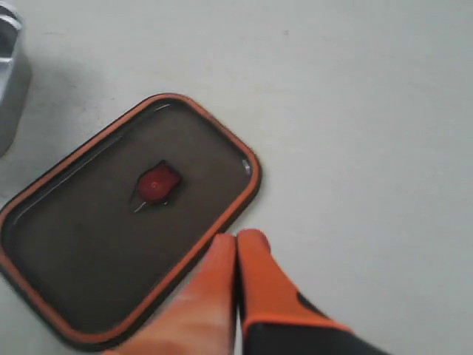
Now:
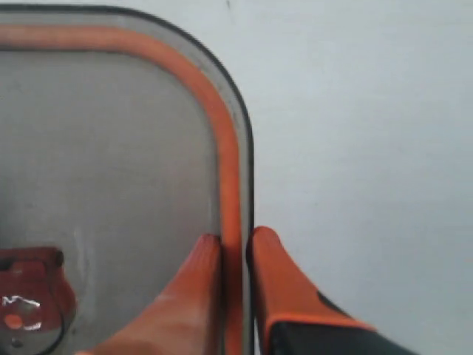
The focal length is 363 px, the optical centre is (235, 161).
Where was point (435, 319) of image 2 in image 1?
[379, 261]
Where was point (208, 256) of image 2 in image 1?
on the gripper
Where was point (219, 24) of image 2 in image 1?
[276, 46]
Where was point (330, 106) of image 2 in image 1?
[336, 113]
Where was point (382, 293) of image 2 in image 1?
[345, 233]
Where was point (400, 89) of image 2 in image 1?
[384, 117]
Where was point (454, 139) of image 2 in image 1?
[414, 157]
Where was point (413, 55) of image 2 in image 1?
[396, 102]
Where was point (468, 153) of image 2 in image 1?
[422, 168]
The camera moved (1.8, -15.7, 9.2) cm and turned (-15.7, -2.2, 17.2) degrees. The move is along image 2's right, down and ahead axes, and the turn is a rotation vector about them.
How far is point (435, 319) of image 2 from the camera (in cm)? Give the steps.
In image 1: (379, 261)
Lens distortion: small
Without the rotation = (379, 261) rotated by (15.7, 2.2, -17.2) degrees = (401, 113)
Parallax in y = 113 − 319 = -206 px
Pixels from centre = 113 − 161 = -48 px
Depth = (focal length × move down − pixels from centre × move ahead) ÷ parallax = (363 × (-15.7) − (-48) × 9.2) ÷ (-206) = (-5699.1 − (-441.6)) ÷ (-206) = -5257.5 ÷ (-206) = 25.5 cm
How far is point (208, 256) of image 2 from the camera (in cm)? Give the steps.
In image 1: it moves with the camera, so can't triangulate
Depth ≈ 9.8 cm
